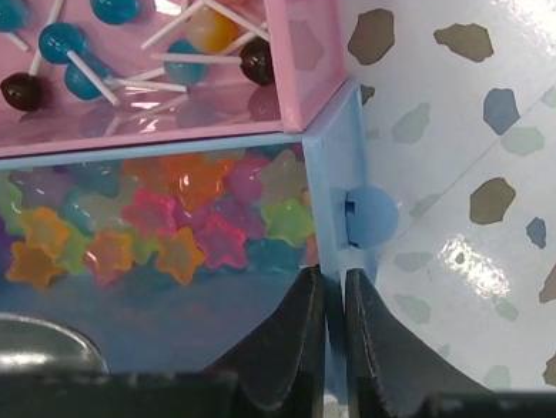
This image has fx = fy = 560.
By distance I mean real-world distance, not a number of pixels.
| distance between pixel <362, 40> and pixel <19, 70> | 4.9 inches |
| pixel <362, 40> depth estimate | 7.3 inches |
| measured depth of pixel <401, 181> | 7.8 inches |
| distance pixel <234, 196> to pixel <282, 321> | 4.1 inches |
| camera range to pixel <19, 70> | 8.4 inches |
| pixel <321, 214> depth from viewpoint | 5.0 inches |
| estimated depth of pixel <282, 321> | 4.1 inches |
